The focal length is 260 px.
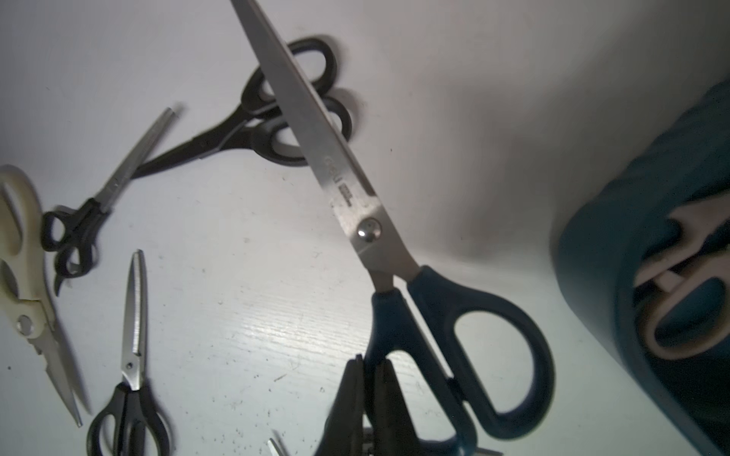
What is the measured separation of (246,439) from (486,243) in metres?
0.216

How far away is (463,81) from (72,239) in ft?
0.967

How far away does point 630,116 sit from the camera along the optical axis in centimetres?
14.1

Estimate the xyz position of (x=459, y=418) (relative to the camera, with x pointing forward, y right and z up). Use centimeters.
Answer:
(8.3, 3.1, -5.8)

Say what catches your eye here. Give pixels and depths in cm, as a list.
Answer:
- storage box (593, 269): 11.3 cm

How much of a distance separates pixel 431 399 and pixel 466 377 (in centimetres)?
10.9

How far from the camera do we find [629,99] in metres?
0.141

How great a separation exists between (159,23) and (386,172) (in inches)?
7.21

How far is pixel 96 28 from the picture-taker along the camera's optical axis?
18.1cm

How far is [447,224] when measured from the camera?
15.9 centimetres

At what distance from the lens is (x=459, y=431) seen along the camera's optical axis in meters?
0.083

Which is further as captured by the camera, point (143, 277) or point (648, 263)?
point (143, 277)

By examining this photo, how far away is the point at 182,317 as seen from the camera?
19.0 cm

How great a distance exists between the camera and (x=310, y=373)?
179mm

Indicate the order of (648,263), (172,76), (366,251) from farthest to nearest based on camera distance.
(172,76) > (648,263) > (366,251)

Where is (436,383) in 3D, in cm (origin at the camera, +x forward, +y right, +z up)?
(8.3, 2.4, -4.8)

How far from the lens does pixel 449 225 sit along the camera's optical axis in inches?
6.25

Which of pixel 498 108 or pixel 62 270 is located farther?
pixel 62 270
